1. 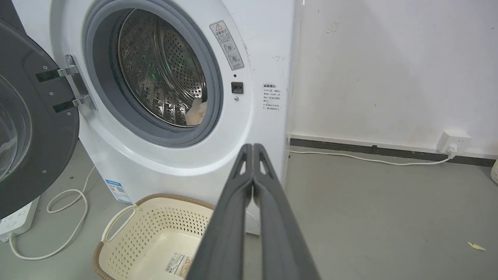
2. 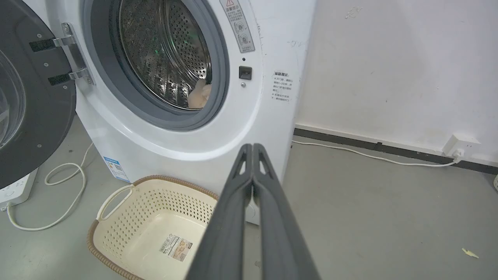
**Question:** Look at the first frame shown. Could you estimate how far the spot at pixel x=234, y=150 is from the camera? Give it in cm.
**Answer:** 43.2

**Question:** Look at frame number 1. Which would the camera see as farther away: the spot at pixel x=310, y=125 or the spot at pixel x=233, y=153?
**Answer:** spot at pixel x=310, y=125

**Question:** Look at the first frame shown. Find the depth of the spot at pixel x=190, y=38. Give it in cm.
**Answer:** 32.9

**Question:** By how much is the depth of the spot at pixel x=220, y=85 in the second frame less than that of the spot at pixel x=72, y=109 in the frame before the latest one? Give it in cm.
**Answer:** 9.6

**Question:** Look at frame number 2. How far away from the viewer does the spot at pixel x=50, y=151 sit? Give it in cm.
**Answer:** 44.7

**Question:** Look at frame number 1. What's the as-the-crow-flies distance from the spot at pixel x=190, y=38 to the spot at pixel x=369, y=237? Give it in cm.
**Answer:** 72.9

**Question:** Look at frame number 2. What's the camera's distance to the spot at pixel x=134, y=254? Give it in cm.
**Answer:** 52.3

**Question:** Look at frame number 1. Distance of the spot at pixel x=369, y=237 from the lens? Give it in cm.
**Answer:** 58.2

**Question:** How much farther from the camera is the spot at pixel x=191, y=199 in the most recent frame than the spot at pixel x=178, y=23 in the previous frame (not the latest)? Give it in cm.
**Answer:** 24.2

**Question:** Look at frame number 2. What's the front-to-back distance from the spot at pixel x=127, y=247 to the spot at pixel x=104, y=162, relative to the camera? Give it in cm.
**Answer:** 28.4

